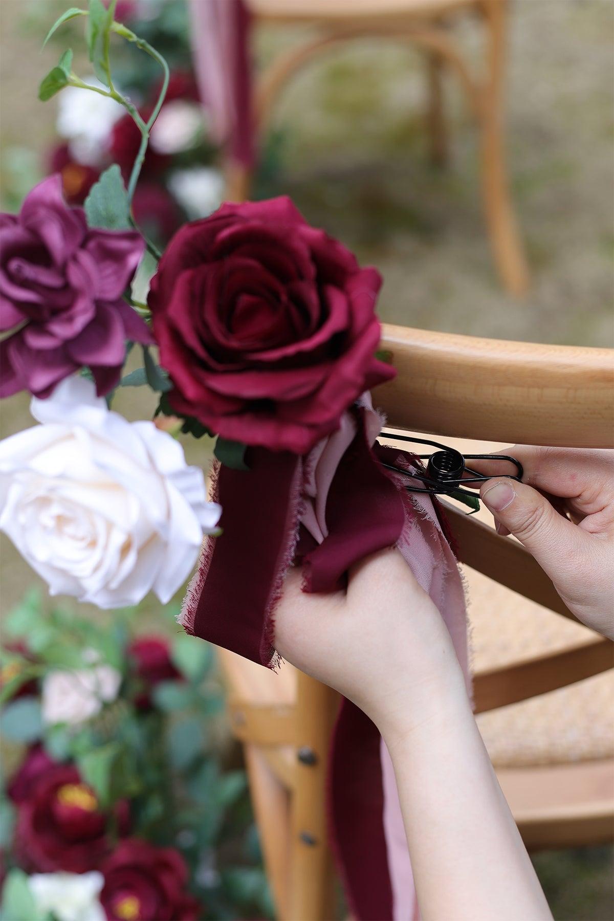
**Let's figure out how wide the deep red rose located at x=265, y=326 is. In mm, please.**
105 millimeters

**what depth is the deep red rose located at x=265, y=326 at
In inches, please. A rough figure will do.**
24 inches

